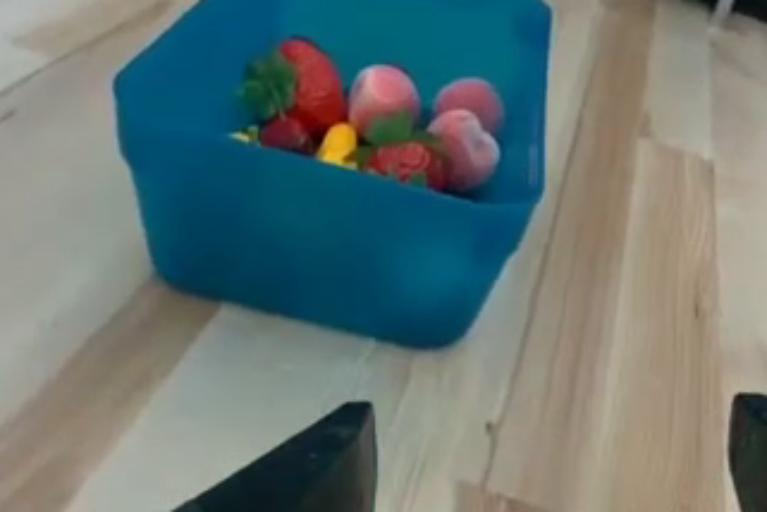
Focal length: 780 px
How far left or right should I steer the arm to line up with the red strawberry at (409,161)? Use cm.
left by 4
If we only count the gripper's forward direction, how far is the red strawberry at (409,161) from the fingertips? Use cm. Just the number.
19
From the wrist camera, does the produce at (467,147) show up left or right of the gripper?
left
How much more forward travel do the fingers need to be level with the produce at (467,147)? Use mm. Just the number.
218
